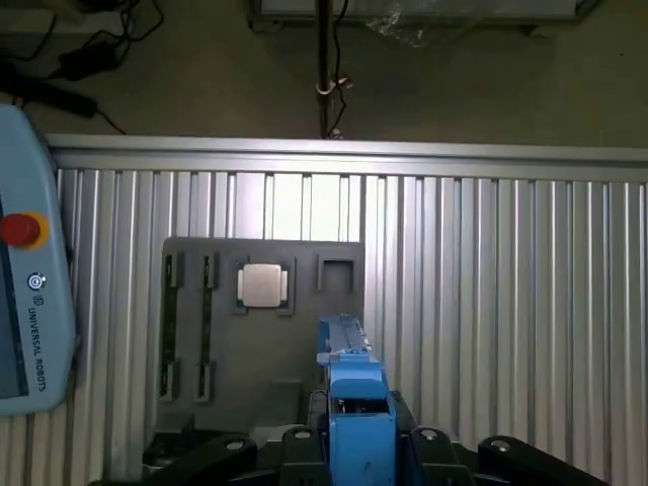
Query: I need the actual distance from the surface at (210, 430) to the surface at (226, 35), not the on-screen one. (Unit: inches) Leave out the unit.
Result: 49.0
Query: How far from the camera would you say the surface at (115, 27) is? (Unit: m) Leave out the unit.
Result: 1.229
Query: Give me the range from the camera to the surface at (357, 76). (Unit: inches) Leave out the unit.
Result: 49.1
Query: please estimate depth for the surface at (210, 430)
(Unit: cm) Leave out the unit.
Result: 38.3
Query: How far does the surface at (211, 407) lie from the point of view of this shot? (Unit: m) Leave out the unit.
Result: 0.394
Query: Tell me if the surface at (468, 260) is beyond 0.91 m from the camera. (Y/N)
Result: N
